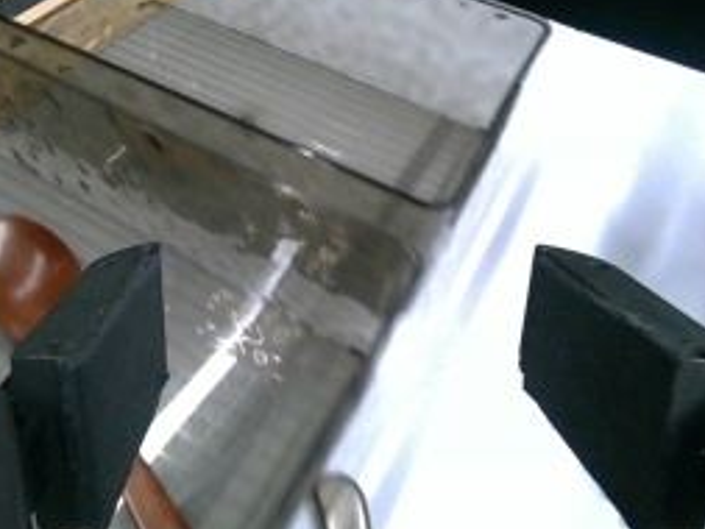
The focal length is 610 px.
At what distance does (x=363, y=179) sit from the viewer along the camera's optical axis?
0.216 metres

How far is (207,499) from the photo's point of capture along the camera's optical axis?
215 mm

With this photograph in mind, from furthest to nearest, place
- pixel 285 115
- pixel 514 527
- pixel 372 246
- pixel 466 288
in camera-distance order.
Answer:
pixel 285 115, pixel 466 288, pixel 514 527, pixel 372 246

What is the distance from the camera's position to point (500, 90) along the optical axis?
339 millimetres

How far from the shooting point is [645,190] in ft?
1.142

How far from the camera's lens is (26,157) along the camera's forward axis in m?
0.286

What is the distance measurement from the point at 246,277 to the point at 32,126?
123mm

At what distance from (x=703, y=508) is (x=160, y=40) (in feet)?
1.260

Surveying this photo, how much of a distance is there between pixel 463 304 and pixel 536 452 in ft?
0.229

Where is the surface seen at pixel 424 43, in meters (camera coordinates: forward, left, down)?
(0.338, -0.040, -0.123)

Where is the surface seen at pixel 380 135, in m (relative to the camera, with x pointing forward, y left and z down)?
(0.348, -0.015, -0.074)

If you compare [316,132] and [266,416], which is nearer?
[266,416]

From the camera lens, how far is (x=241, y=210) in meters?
0.231

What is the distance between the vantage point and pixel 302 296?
0.252 metres

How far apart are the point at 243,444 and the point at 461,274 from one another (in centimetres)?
13.0

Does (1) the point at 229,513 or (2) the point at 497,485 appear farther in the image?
(2) the point at 497,485

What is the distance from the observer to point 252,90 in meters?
0.357
